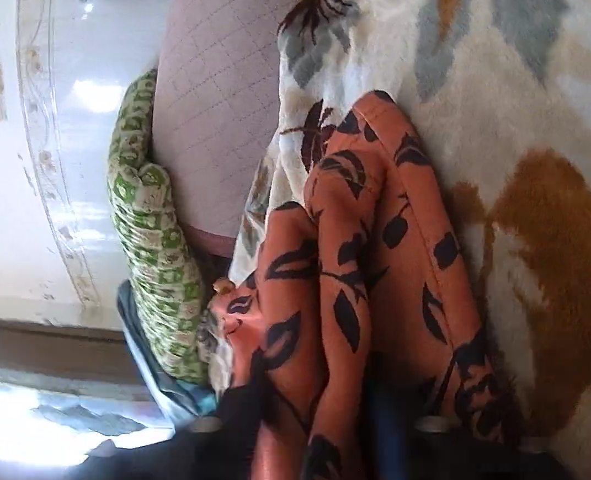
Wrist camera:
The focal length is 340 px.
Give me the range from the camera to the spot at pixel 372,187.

around 13 centimeters

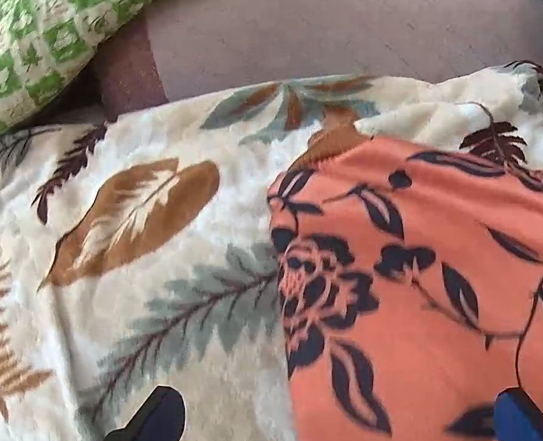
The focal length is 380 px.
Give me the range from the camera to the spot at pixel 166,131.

around 34 centimeters

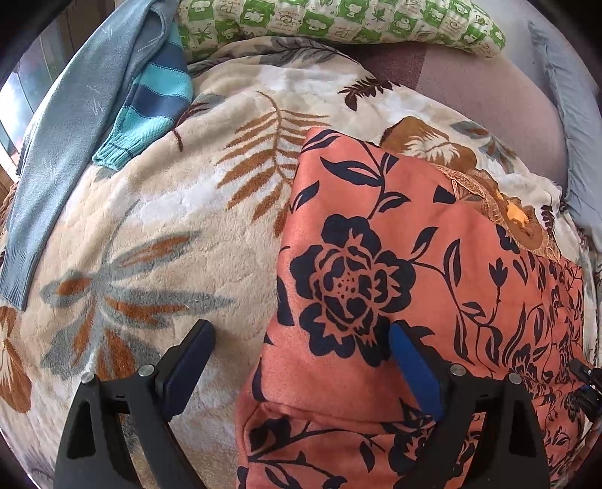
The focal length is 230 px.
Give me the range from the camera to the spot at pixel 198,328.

around 10 centimeters

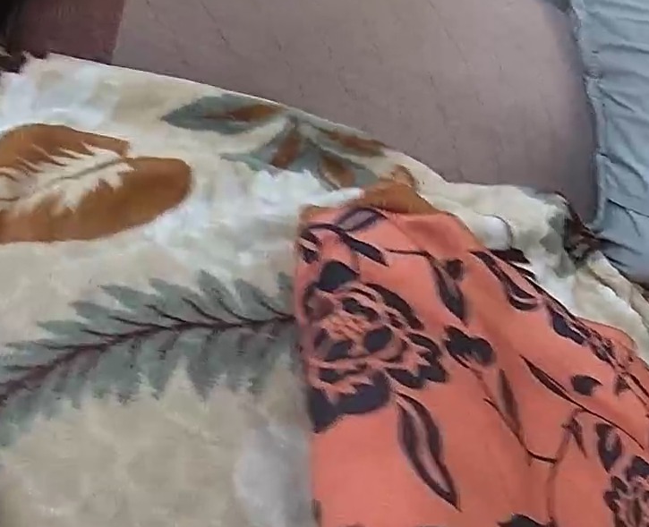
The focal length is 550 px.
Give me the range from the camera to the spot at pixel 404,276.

around 22 centimeters

